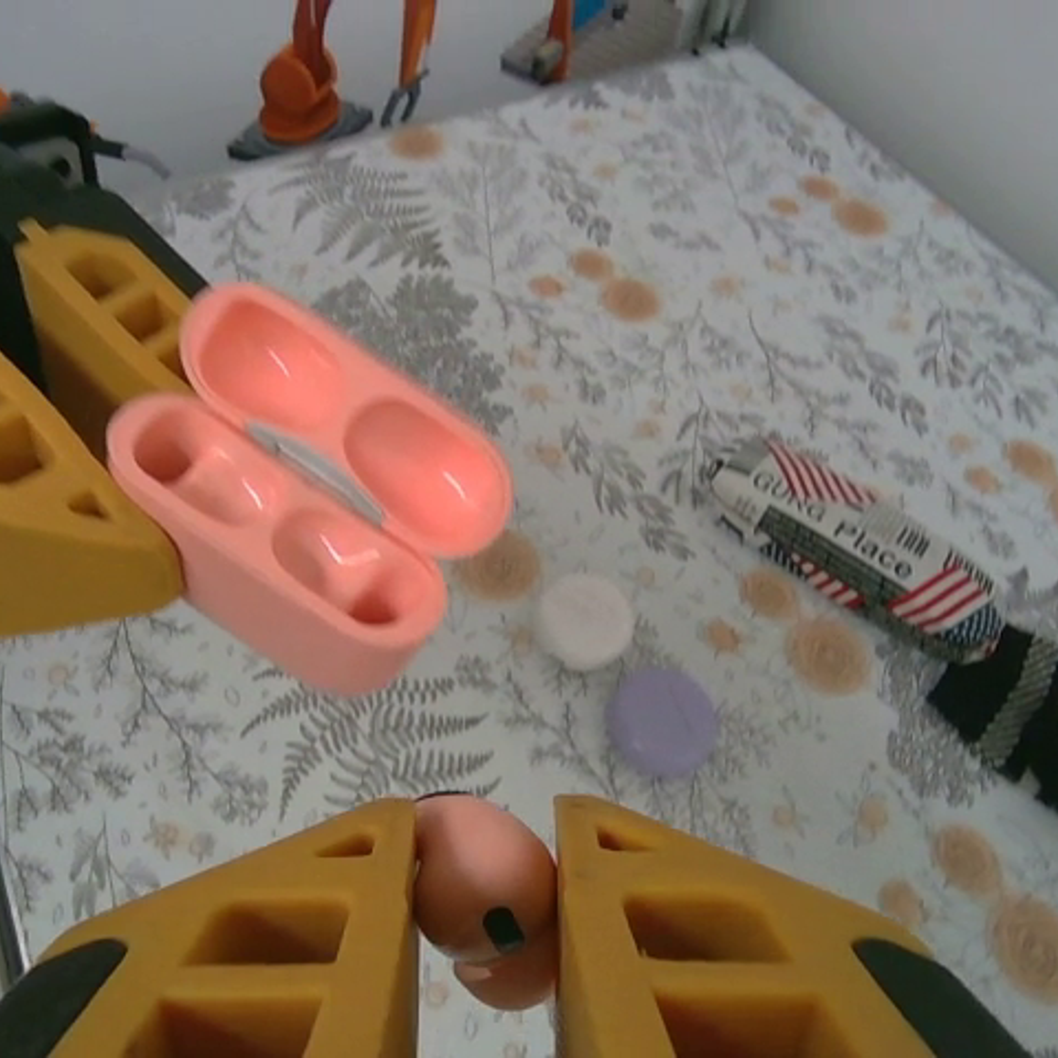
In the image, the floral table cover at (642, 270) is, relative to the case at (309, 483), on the right.
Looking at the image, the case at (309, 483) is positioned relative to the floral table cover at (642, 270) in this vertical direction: down.
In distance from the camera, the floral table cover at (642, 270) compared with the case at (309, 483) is farther.
